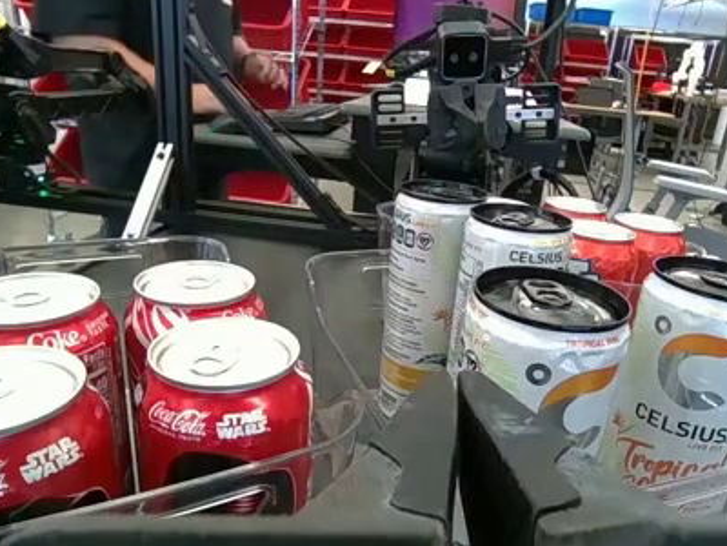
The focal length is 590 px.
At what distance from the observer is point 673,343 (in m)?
0.240

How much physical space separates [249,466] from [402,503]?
14.4 centimetres

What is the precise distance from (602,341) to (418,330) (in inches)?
5.23

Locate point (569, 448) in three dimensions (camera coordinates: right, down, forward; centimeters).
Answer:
(2.6, 2.2, 7.1)

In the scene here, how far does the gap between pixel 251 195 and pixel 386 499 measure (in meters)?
0.955

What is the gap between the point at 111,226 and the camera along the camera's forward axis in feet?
2.780

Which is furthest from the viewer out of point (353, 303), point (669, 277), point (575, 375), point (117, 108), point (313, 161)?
point (313, 161)

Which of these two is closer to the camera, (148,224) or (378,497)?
(378,497)

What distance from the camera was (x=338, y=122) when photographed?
1.490 metres

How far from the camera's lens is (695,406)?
0.241m

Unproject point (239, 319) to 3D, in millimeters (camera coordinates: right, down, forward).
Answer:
(-51, 20, 247)

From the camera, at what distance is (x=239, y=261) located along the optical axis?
73.8cm

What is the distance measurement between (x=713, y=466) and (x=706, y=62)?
15.431ft

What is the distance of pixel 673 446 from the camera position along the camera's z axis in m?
0.249

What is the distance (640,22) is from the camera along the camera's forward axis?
4.122 m

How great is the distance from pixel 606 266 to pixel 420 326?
0.179 m

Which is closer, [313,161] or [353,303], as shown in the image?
[353,303]

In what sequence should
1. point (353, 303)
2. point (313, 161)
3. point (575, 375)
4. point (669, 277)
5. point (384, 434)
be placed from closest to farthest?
1. point (384, 434)
2. point (575, 375)
3. point (669, 277)
4. point (353, 303)
5. point (313, 161)

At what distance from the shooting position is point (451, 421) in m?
0.081

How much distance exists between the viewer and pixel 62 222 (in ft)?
2.884

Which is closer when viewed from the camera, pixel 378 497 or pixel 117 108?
pixel 378 497

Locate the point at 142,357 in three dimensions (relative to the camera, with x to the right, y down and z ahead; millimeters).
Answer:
(-92, 36, 248)
